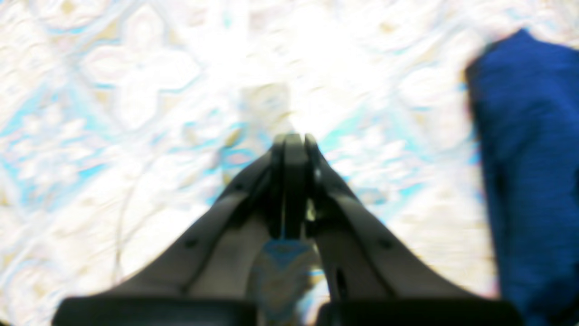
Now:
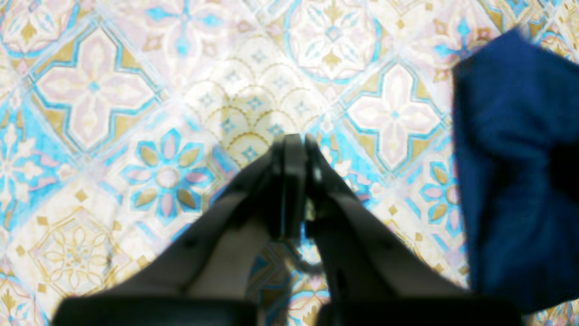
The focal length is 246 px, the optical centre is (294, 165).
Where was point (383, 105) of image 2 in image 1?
[443, 78]
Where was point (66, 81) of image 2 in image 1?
[112, 60]
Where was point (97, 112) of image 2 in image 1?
[144, 92]
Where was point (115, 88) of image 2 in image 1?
[159, 67]
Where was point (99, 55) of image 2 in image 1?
[146, 32]
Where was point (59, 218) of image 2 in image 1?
[107, 198]
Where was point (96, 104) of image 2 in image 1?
[143, 83]
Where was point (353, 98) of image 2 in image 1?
[409, 71]
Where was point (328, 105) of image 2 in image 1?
[380, 80]
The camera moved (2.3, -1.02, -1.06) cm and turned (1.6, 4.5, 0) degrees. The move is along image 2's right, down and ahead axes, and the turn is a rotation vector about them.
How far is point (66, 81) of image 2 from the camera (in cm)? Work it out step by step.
Match in image 1: (112, 60)
Lens distortion: small
With the camera's turn undone = (112, 60) rotated by (-1.6, -4.5, 0) degrees = (83, 62)
Shift in y = 62 − 81 = -19 px
Pixels from centre = 62 − 165 = -103 px
Depth = (focal length × move down − pixels from centre × move ahead) ÷ shift = (246 × (-1.02) − (-103) × (-1.06)) ÷ (-19) = (-250.92 − 109.18) ÷ (-19) = -360.1 ÷ (-19) = 19.0 cm
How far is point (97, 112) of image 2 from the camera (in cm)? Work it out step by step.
Match in image 1: (144, 92)
Lens distortion: small
With the camera's turn undone = (144, 92) rotated by (-1.6, -4.5, 0) degrees = (117, 96)
Shift in x = 117 − 97 = 20 px
Pixels from centre = 117 − 294 = -177 px
Depth = (focal length × move right − pixels from centre × move ahead) ÷ shift = (246 × 2.3 − (-177) × (-1.06)) ÷ 20 = (565.8 − 187.62) ÷ 20 = 378.18 ÷ 20 = 18.9 cm
